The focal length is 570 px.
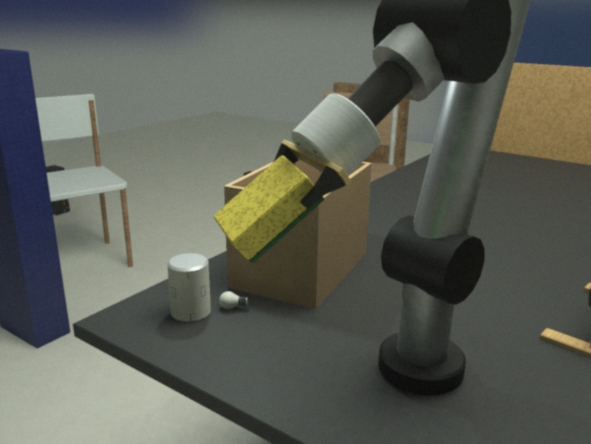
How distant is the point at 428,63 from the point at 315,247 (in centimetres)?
51.6

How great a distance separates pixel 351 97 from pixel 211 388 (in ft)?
1.647

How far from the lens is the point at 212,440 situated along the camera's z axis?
1.810 m

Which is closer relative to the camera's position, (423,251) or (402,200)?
(423,251)

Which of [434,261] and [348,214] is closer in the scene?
[434,261]

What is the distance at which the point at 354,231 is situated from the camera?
1.239m

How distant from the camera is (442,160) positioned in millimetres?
791

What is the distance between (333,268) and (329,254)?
0.153 feet

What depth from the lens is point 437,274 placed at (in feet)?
2.561

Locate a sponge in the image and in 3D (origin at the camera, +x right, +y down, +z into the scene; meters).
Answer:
[266,209], at (-0.029, -0.013, 0.570)

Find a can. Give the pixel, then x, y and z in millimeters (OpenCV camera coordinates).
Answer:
(189, 287), at (-190, 117, 1016)

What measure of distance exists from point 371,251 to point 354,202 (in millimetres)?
196

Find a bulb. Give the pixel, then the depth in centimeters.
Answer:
(232,300), 107.7 centimeters

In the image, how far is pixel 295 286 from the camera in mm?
1100

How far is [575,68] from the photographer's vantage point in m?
2.075

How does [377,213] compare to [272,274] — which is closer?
[272,274]

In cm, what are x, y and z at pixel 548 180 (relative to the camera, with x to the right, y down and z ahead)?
(86.3, -14.0, 193.3)

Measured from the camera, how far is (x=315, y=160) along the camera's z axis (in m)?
0.592

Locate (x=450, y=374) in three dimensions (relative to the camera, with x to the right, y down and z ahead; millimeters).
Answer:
(232, 229, 850)

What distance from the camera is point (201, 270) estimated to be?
1.018m
